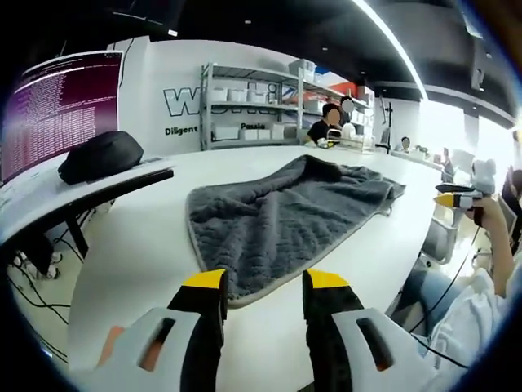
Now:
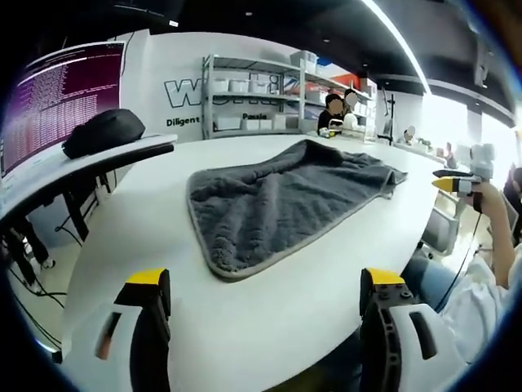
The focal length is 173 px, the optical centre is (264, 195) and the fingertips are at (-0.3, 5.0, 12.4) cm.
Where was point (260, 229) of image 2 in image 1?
[261, 255]
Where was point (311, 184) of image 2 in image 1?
[310, 204]
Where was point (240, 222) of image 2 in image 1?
[241, 248]
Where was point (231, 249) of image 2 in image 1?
[233, 276]
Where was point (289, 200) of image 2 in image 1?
[289, 222]
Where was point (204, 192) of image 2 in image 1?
[204, 213]
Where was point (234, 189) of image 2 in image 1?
[234, 210]
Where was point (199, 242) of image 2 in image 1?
[200, 268]
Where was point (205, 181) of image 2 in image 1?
[205, 200]
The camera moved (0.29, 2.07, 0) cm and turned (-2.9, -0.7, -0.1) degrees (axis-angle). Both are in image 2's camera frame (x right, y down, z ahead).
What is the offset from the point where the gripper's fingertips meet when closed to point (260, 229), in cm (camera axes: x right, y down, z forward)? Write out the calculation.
Same point in image 1: (261, 255)
Lens distortion: too large to triangulate
Depth ≈ 19.8 cm
Right of the camera = (x − centre x) × depth ÷ focal length = (260 − 264) × 19.8 ÷ 173 = -0.5 cm
Down from the camera = (y − centre y) × depth ÷ focal length = (229 − 195) × 19.8 ÷ 173 = 3.9 cm
From the fingertips = (right, down, depth) − fingertips = (-0.5, 3.9, 19.8) − (-0.3, 5.0, 12.4) = (-0.2, -1.1, 7.4) cm
Between the fingers? no
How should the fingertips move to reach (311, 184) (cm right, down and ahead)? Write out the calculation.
Same point in image 1: (310, 204)
Lens distortion: small
With the camera's turn undone = (310, 204) rotated by (2.9, 0.7, 0.1) degrees = (312, 195)
Parallax in y = 195 − 184 = 11 px
Pixels from centre = 195 − 195 = 0 px
Depth = (focal length × move down − pixels from centre × move ahead) ÷ parallax = (173 × 2.07 − 0 × 0) ÷ 11 = (358.11 − 0) ÷ 11 = 358.11 ÷ 11 = 32.6 cm
Right of the camera ≈ 9.0 cm
Down from the camera ≈ -2.1 cm
From the fingertips = (right, down, depth) − fingertips = (9.0, -2.1, 32.6) − (-0.3, 5.0, 12.4) = (9.3, -7.1, 20.2) cm
Between the fingers? no
